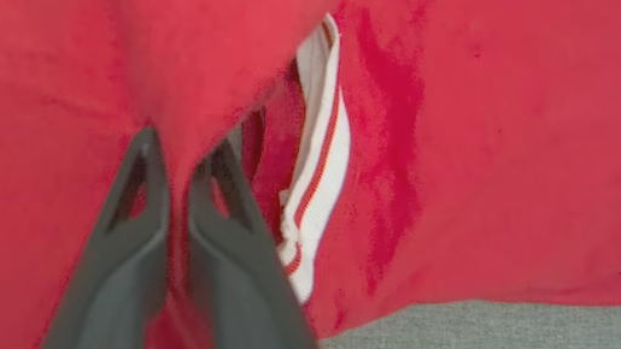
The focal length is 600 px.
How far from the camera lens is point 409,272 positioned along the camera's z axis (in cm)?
21.9

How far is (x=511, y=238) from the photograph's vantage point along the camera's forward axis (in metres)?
0.234

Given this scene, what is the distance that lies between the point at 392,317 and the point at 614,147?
102mm

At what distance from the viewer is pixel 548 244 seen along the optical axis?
0.787 feet

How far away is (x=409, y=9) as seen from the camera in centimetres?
22.7

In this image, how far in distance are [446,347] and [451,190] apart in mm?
66

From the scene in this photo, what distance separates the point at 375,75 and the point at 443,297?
79mm

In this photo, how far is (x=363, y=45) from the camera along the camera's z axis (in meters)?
0.220

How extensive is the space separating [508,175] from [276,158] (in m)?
0.082

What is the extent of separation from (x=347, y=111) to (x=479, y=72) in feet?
0.171

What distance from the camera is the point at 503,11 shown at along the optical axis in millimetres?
238

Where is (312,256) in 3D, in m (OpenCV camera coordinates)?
(0.000, 0.025, 0.197)

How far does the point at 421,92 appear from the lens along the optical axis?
0.222 metres

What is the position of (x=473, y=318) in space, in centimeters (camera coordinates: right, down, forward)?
(5.9, 5.3, 25.7)

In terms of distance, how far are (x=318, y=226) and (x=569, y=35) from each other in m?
0.126

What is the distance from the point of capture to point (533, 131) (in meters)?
0.236

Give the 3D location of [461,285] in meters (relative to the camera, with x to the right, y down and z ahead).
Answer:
(0.049, 0.037, 0.229)

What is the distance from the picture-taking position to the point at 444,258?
0.224 meters
